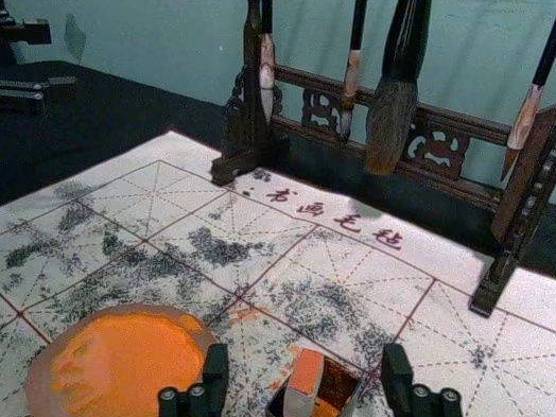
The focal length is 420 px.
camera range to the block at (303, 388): 14 cm
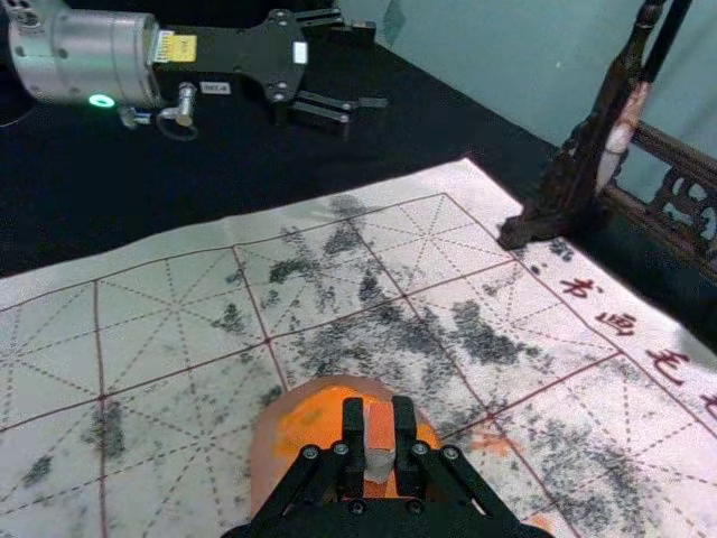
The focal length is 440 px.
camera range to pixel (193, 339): 28 cm
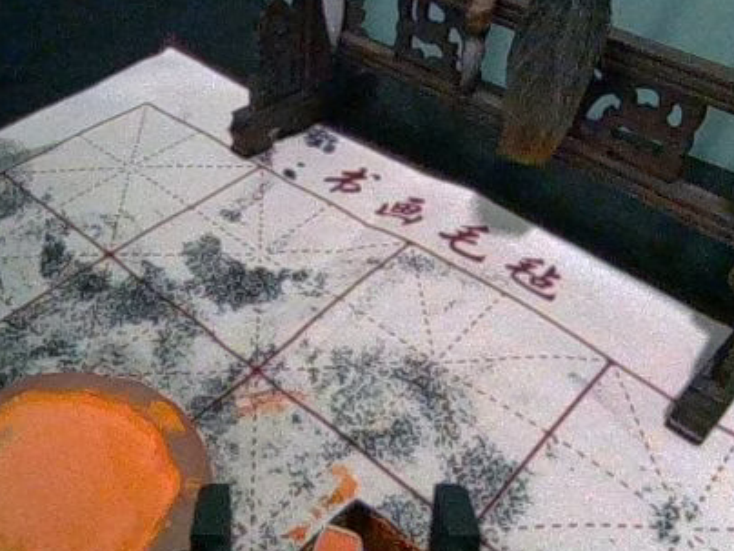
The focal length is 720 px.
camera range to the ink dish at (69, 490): 22 cm
